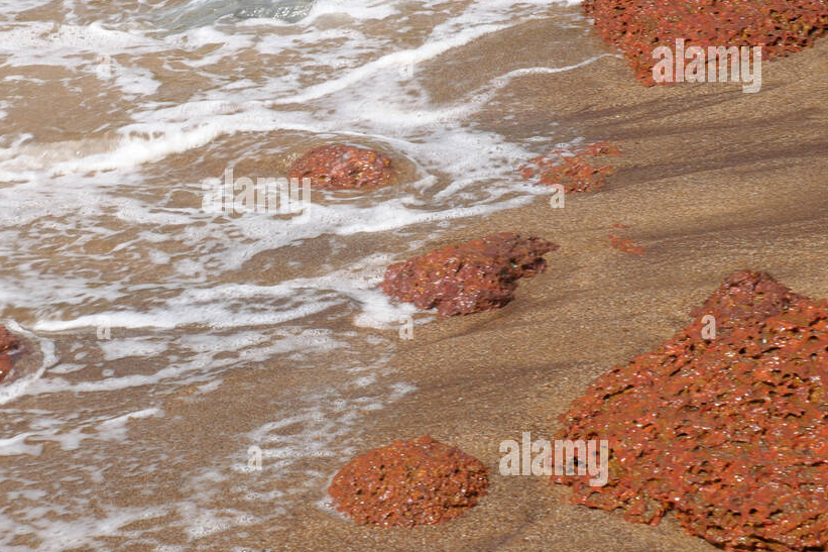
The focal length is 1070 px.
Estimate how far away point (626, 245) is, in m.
4.229
